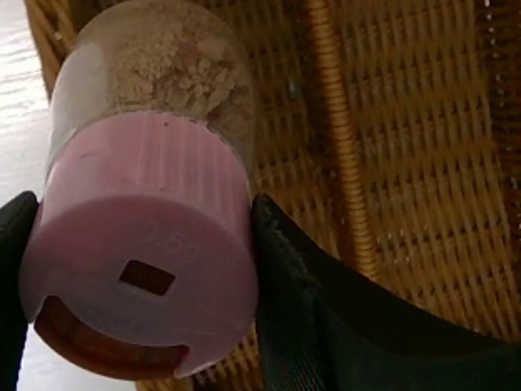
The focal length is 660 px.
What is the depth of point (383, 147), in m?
0.310
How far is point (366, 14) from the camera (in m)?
0.298
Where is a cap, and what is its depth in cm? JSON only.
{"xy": [137, 268], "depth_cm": 12.1}
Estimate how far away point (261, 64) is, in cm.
30.2
